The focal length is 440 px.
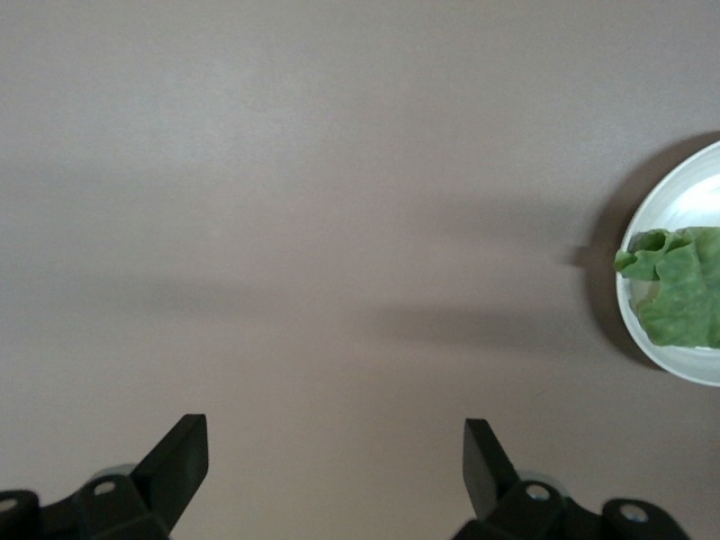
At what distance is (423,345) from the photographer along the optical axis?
1.236 feet

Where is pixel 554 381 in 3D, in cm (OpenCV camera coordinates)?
(16.6, 9.4, 37.9)

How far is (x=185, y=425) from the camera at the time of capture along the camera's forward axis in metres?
0.142

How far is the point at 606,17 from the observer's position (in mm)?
310

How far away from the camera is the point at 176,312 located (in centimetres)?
38.0

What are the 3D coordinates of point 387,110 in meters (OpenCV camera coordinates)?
(0.018, -0.125, 0.332)

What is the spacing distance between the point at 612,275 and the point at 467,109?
0.179 m

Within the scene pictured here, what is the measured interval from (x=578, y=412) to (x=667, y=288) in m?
0.130

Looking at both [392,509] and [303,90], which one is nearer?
[303,90]

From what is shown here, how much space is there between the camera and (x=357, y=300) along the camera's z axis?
37.0cm

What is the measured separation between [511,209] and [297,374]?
0.752ft

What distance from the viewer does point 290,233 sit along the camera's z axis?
0.359 meters

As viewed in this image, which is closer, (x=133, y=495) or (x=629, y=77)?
(x=133, y=495)

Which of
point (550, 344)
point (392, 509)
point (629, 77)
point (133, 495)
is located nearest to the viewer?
point (133, 495)

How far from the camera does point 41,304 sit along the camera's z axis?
1.261ft

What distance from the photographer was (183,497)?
13.3 cm

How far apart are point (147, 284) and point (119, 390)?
0.362 feet

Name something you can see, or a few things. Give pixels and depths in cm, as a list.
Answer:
- lettuce (681,297): 33.3 cm
